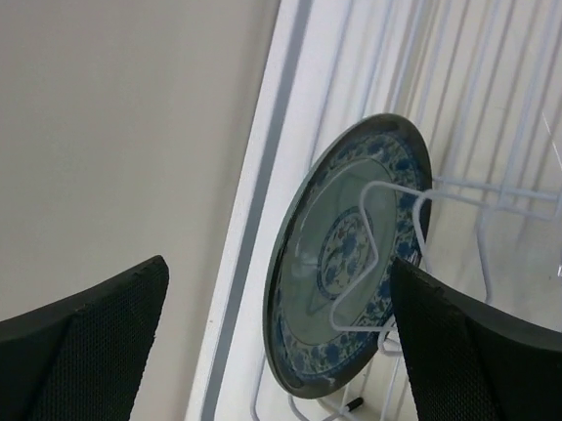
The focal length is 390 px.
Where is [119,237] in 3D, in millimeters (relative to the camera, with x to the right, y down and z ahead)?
(-157, 27, 377)

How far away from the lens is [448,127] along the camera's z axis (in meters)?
0.27

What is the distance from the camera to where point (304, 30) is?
40.7 centimetres

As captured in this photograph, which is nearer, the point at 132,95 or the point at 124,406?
the point at 124,406

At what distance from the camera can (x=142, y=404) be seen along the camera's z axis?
43.2 centimetres

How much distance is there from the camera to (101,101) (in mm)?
342

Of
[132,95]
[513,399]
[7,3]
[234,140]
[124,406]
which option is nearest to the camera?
[513,399]

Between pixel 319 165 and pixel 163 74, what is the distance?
27.4 centimetres

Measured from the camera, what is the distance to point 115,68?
346mm

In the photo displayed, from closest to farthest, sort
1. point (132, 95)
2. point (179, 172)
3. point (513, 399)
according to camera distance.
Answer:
point (513, 399)
point (132, 95)
point (179, 172)

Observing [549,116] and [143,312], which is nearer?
[143,312]

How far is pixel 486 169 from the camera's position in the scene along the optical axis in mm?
247

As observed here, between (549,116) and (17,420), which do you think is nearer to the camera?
(17,420)

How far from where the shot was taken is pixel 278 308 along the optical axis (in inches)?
6.71

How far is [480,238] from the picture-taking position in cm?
24.3

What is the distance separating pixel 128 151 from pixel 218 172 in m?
0.11

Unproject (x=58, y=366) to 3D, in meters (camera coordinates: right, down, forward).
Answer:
(-0.047, 0.033, 0.081)

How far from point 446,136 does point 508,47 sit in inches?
2.61

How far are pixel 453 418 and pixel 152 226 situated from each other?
1.183ft

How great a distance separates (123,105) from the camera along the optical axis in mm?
356

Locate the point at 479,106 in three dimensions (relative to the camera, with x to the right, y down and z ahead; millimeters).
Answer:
(134, -70, 255)

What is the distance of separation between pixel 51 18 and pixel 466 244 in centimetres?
35.1

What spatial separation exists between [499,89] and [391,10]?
0.14 m
